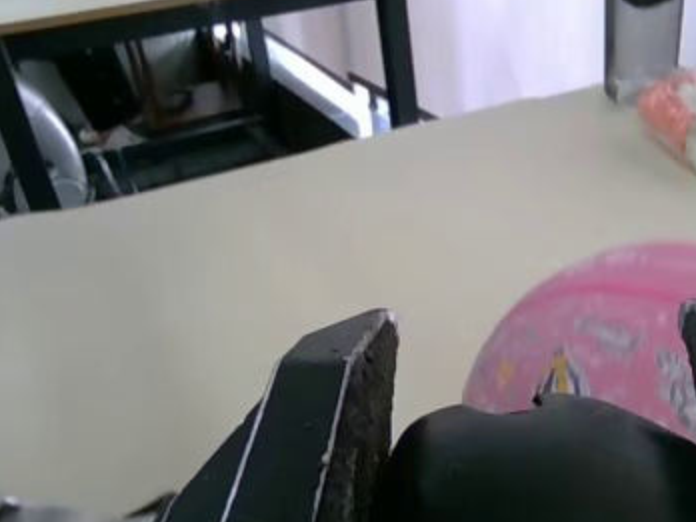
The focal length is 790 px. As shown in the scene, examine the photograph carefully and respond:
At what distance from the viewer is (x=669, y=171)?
2.265 feet

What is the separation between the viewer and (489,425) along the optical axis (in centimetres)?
7.9

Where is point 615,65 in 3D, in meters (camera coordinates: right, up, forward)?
(0.293, 0.216, 0.827)

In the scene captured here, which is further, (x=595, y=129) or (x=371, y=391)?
(x=595, y=129)

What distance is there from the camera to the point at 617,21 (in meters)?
0.801

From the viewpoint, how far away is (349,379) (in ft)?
0.248

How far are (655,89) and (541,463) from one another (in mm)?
718

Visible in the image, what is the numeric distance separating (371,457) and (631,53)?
82.2 cm

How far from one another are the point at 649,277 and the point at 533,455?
0.685 feet

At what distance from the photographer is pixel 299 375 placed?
0.251 feet

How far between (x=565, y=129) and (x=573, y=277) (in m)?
0.566

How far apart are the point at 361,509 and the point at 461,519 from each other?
0.034 feet

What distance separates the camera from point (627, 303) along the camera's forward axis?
257 mm

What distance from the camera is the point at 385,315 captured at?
96mm

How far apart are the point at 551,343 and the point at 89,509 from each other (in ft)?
0.967

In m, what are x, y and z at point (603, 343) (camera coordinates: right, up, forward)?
(0.085, -0.027, 0.251)

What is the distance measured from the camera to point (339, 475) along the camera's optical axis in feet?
0.222

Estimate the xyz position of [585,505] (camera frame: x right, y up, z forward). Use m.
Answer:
(0.021, -0.022, 0.068)

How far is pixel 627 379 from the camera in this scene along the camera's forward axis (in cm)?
23.9

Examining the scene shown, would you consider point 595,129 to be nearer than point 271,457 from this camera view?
No
